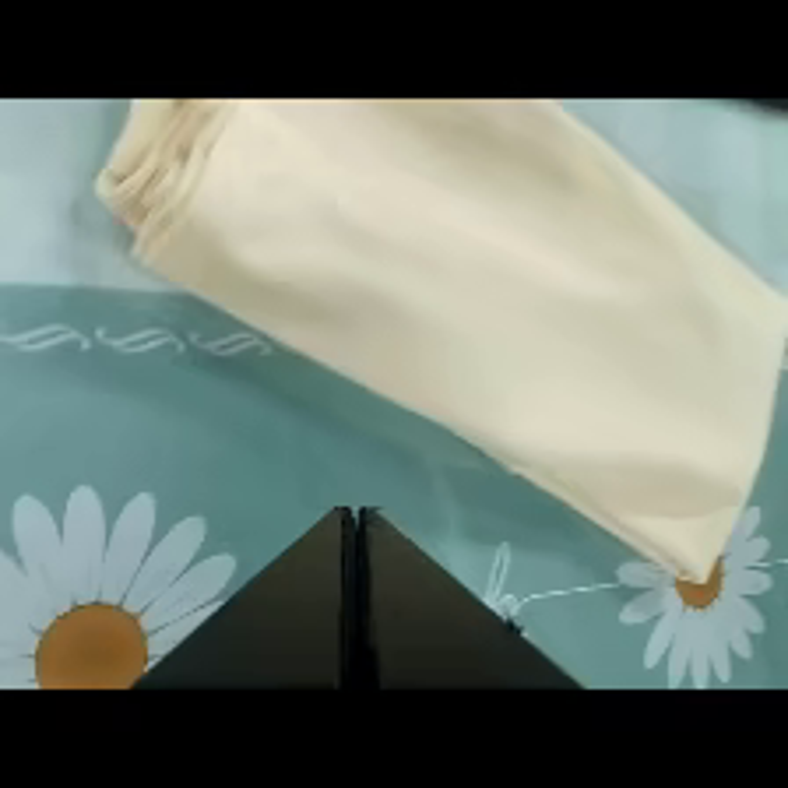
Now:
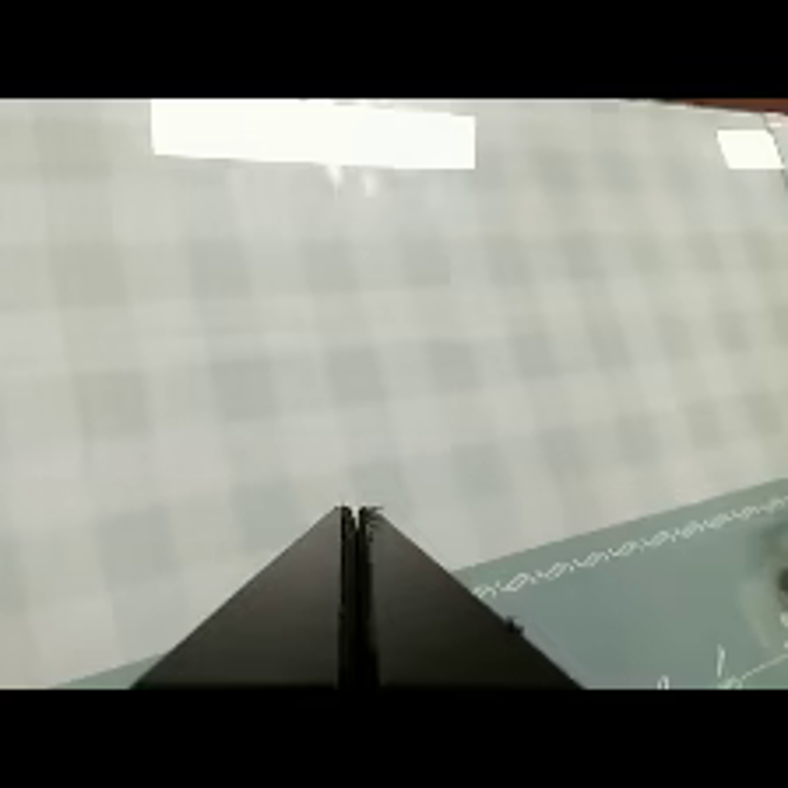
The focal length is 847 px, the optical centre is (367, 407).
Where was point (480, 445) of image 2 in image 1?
[702, 183]
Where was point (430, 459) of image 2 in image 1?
[648, 180]
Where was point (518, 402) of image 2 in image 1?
[752, 149]
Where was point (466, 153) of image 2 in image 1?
out of view
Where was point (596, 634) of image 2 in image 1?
[768, 438]
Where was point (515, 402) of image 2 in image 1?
[748, 148]
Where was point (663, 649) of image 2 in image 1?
out of view
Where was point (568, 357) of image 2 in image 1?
out of view
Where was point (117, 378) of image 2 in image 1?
out of view
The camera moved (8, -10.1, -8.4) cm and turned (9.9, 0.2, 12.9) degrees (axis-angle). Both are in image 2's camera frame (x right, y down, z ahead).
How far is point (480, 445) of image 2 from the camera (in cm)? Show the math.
Match in image 1: (702, 183)
Lens distortion: small
Corrected for the turn = (702, 183) rotated by (-9.9, -0.2, -12.9) degrees = (646, 268)
Disparity in y = 268 − 445 = -177 px
Pixels from centre = 268 − 407 = -139 px
Depth = (focal length × move down − pixels from centre × move ahead) ÷ disparity = (847 × (-10.1) − (-139) × (-8.4)) ÷ (-177) = (-8554.7 − 1167.6) ÷ (-177) = -9722.3 ÷ (-177) = 54.9 cm
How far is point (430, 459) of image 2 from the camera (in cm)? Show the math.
Match in image 1: (648, 180)
Lens distortion: small
Corrected for the turn = (648, 180) rotated by (-9.9, -0.2, -12.9) degrees = (595, 276)
Disparity in y = 276 − 459 = -183 px
Pixels from centre = 276 − 407 = -131 px
Depth = (focal length × move down − pixels from centre × move ahead) ÷ disparity = (847 × (-10.1) − (-131) × (-8.4)) ÷ (-183) = (-8554.7 − 1100.4) ÷ (-183) = -9655.1 ÷ (-183) = 52.8 cm
